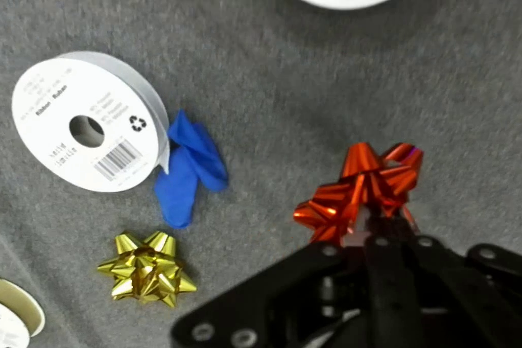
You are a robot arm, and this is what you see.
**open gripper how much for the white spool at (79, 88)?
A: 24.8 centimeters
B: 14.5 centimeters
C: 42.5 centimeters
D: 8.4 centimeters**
D

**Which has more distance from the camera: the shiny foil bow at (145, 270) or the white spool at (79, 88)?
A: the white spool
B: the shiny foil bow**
B

